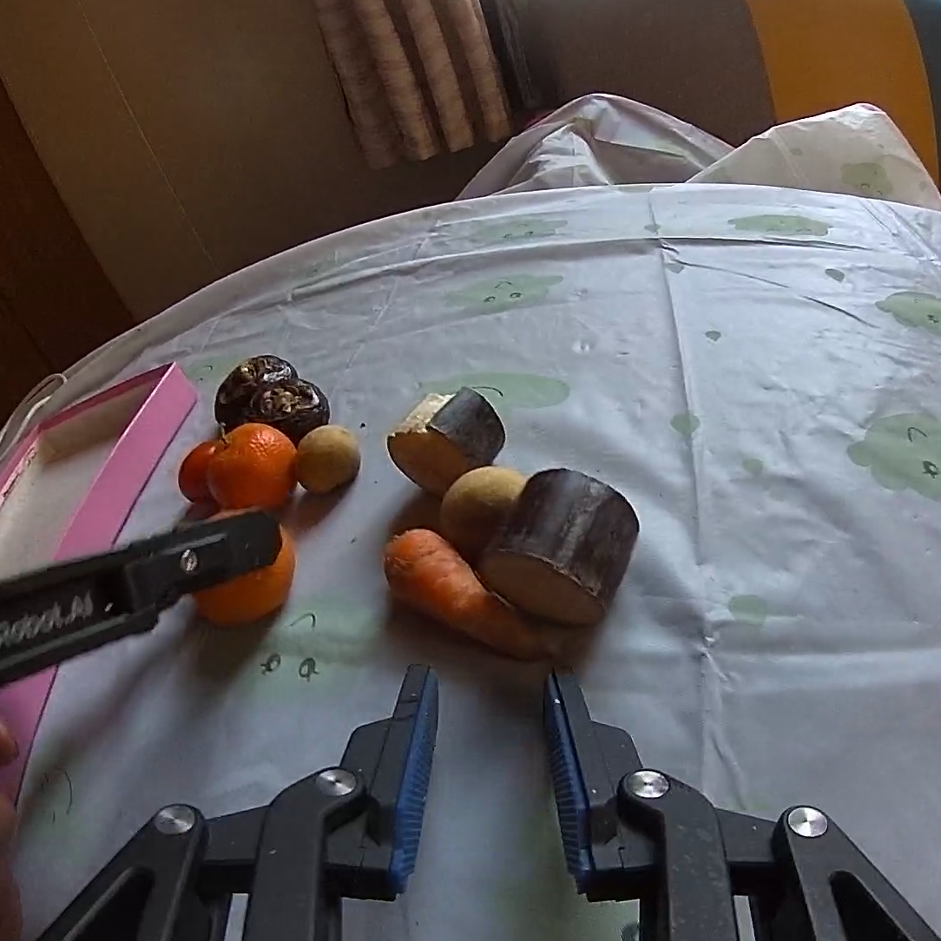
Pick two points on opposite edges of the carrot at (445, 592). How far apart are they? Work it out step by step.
True span ≈ 4.7 cm
Edge pixels: (391, 539), (507, 654)
Apparent span = √((507 − 391)² + (654 − 539)²) = 163 px
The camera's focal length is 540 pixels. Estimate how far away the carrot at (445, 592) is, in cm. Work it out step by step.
Depth = focal length × true span ÷ apparent span = 540 × 4.7 ÷ 163 = 15.6 cm
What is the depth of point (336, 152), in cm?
97.2
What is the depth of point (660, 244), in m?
0.27
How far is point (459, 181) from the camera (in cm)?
98.0
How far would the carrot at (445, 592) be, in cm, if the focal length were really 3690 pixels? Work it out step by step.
Depth = focal length × true span ÷ apparent span = 3690 × 4.7 ÷ 163 = 106.4 cm
